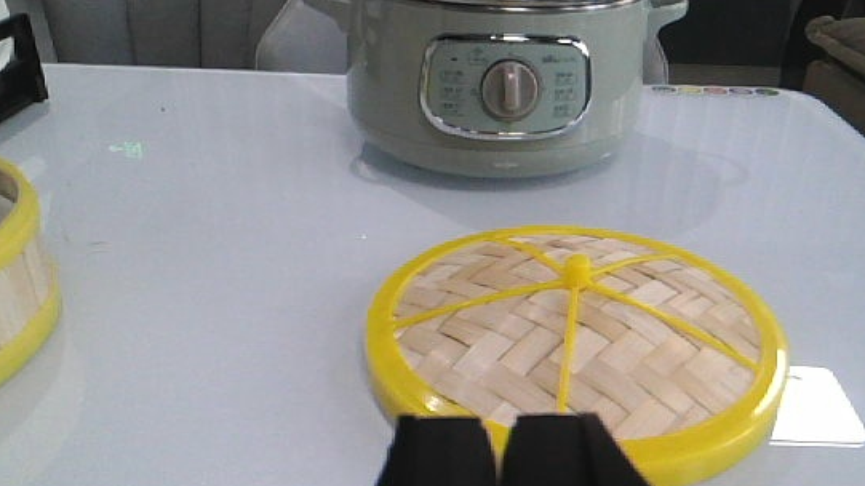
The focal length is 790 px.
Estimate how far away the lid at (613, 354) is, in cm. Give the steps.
Real span: about 21.5 cm
Edge pixels: (375, 297), (783, 396)
Span in pixels = sqrt((783 - 375)^2 + (396 - 297)^2) = 420 px
Distance = focal length * real span / span in pixels = 790 * 21.5 / 420 = 40.4 cm
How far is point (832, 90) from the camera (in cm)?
157.4
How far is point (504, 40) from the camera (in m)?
0.539
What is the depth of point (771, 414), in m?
0.366
